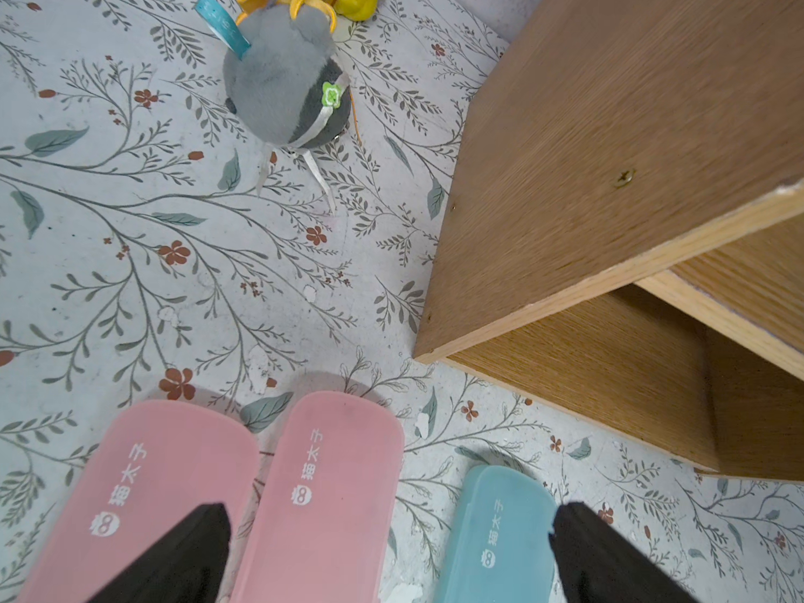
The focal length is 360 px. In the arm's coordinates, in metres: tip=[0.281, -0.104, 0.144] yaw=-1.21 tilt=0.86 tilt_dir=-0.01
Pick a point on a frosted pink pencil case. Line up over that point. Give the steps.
Frosted pink pencil case: pixel (305, 595)
Spot straight below the gripper: (318, 481)
Gap right in the image ≈ -0.002 m
Gap up in the image ≈ -0.051 m
Image right, in the arm's axes = (cos(yaw), sin(yaw)) = (cos(-1.21), sin(-1.21)) = (0.353, -0.936)
Image up, in the arm's axes = (-sin(yaw), cos(yaw)) = (0.936, 0.353)
Move = gap right × image right + gap up × image up = -0.002 × (0.353, -0.936) + (-0.051) × (0.936, 0.353) = (-0.048, -0.016) m
Goal = tip + move = (0.281, -0.104) + (-0.048, -0.016) = (0.233, -0.120) m
Distance to move = √((-0.048)² + (-0.016)²) = 0.051 m
Already lined up (within 0.02 m)? 0.051 ≥ 0.02, so no
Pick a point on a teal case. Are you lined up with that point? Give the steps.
Teal case: pixel (499, 561)
Spot straight below the gripper: (318, 481)
Gap right in the image ≈ 0.125 m
Gap up in the image ≈ -0.051 m
Image right, in the arm's axes = (cos(yaw), sin(yaw)) = (cos(-1.21), sin(-1.21)) = (0.353, -0.936)
Image up, in the arm's axes = (-sin(yaw), cos(yaw)) = (0.936, 0.353)
Move = gap right × image right + gap up × image up = 0.125 × (0.353, -0.936) + (-0.051) × (0.936, 0.353) = (-0.004, -0.135) m
Goal = tip + move = (0.281, -0.104) + (-0.004, -0.135) = (0.277, -0.239) m
Distance to move = √((-0.004)² + (-0.135)²) = 0.135 m
Lined up (within 0.02 m)? 0.135 ≥ 0.02, so no
